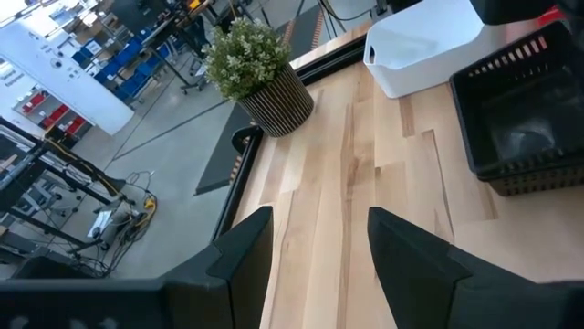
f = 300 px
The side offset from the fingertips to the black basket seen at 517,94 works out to 268 millimeters to the right.
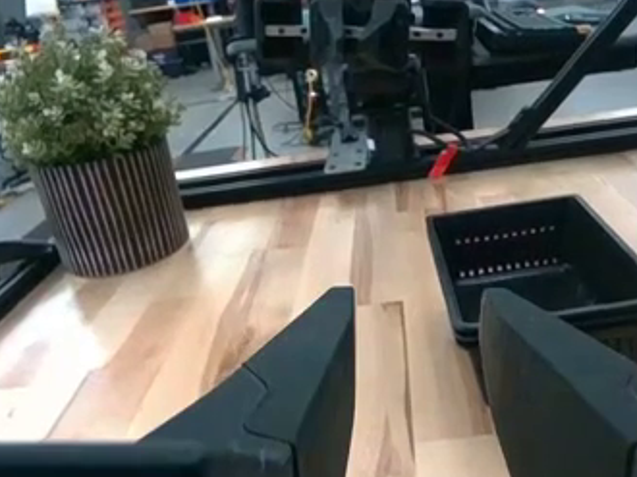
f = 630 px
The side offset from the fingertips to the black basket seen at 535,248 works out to 113 millimeters to the right.
